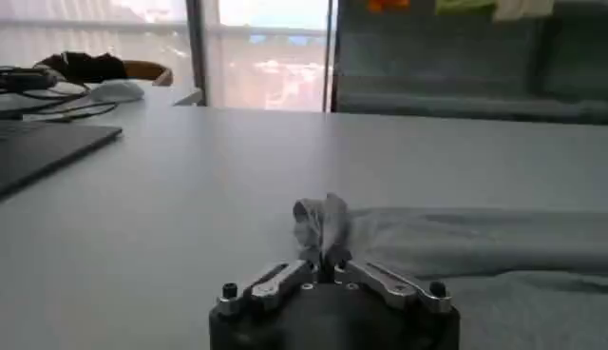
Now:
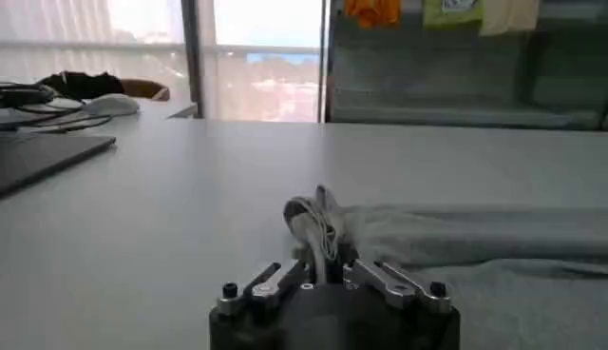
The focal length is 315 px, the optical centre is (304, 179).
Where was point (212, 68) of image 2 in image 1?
[215, 48]
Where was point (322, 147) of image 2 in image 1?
[329, 141]
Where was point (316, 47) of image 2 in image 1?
[323, 29]
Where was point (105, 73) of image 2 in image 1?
[107, 55]
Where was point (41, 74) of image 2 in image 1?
[41, 54]
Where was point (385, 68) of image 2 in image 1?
[393, 53]
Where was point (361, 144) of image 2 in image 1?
[368, 137]
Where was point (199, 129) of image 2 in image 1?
[205, 118]
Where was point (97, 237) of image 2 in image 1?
[107, 237]
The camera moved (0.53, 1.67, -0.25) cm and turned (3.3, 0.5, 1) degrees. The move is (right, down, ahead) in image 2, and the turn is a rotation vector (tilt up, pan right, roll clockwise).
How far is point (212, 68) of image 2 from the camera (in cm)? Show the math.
In image 1: (215, 48)
Lens distortion: small
With the camera's turn undone = (215, 48) rotated by (-3.3, -0.5, -1) degrees = (212, 70)
Parallax in y = 70 - 68 = 2 px, too small to triangulate
Estimated depth ~ 170.7 cm
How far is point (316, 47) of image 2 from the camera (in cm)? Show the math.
In image 1: (323, 29)
Lens distortion: small
With the camera's turn undone = (323, 29) rotated by (-3.3, -0.5, -1) degrees = (317, 50)
Parallax in y = 50 - 47 = 3 px, too small to triangulate
Estimated depth ~ 161.4 cm
